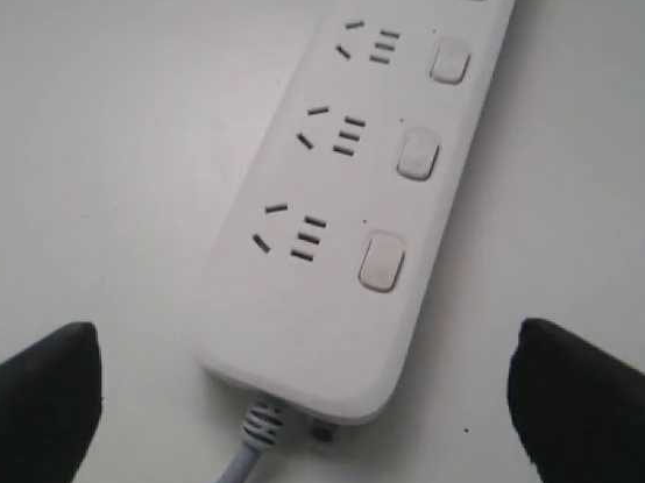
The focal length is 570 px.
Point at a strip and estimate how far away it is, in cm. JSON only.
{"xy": [363, 187], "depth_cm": 19.4}
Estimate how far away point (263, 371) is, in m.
0.17
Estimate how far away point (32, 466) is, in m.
0.08
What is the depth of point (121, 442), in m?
0.20
